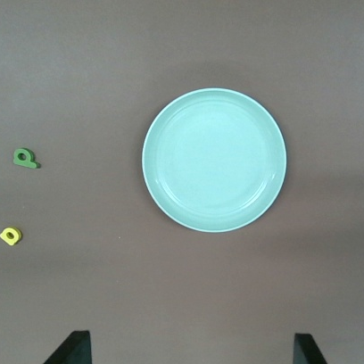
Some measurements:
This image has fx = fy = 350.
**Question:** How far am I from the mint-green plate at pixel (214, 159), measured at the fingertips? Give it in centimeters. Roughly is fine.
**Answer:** 36 cm.

